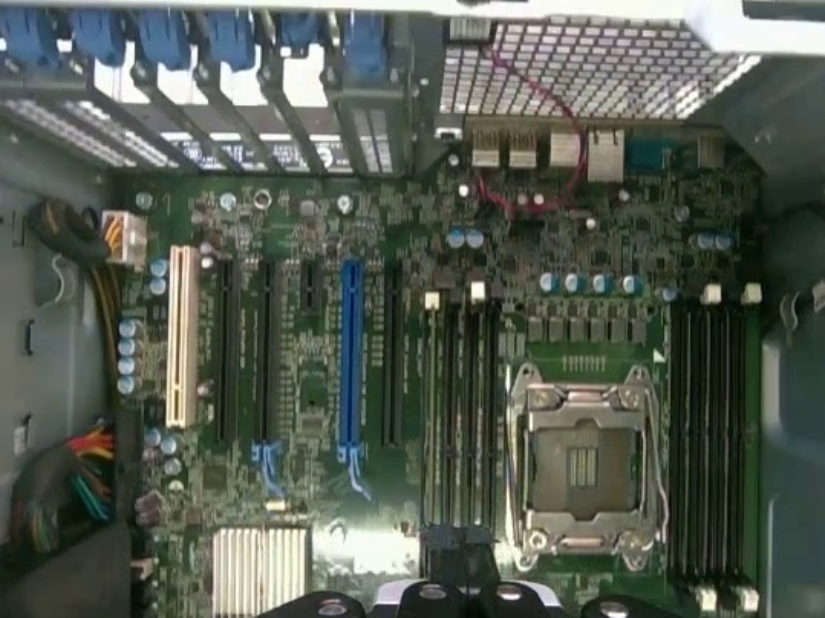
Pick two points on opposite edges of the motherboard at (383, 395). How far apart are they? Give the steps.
Real span ≈ 31.6 cm
Edges: (135, 401), (758, 387)
Apparent span = √((758 - 135)² + (401 - 387)²) = 623 px
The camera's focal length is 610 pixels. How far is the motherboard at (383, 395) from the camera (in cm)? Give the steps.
Depth = focal length × real span / apparent span = 610 × 31.6 / 623 = 30.9 cm
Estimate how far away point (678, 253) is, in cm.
30.9
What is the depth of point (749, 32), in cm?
17.2
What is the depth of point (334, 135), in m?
0.242
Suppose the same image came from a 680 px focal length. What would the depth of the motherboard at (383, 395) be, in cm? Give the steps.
Depth = focal length × real span / apparent span = 680 × 31.6 / 623 = 34.5 cm
